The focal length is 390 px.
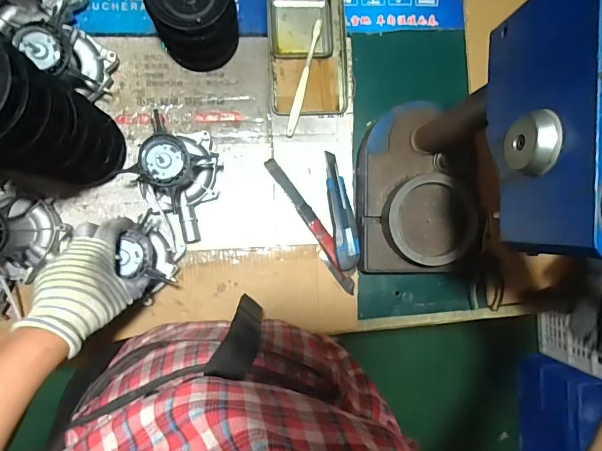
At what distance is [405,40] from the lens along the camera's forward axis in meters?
0.637

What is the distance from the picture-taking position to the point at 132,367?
0.347m

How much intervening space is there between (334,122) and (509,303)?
395mm

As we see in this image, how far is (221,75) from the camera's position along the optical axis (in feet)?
1.959

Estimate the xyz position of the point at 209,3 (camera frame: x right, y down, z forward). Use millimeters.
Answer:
(-110, -268, 475)

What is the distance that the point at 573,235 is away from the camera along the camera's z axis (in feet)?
0.845

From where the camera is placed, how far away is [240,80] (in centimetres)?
59.8

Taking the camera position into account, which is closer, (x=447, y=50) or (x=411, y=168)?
(x=411, y=168)

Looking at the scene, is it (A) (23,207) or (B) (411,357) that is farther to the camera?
(B) (411,357)

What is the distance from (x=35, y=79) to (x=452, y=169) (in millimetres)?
494

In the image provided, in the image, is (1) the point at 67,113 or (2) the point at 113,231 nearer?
(1) the point at 67,113

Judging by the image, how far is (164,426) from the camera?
8.25 inches

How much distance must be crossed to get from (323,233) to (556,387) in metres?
1.081

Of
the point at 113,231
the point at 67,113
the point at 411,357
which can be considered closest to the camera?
the point at 67,113

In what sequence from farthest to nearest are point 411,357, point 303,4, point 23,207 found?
point 411,357, point 303,4, point 23,207

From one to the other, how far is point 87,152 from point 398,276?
463 millimetres

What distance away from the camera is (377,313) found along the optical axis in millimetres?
620

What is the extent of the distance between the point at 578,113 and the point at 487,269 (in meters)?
0.431

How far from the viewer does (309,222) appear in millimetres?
598

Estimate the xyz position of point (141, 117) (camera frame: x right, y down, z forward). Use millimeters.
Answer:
(-237, -160, 581)

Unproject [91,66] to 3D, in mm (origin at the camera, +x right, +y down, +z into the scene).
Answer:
(-294, -224, 552)

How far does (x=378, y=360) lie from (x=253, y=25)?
112.2 centimetres

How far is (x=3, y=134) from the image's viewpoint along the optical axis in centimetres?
31.6
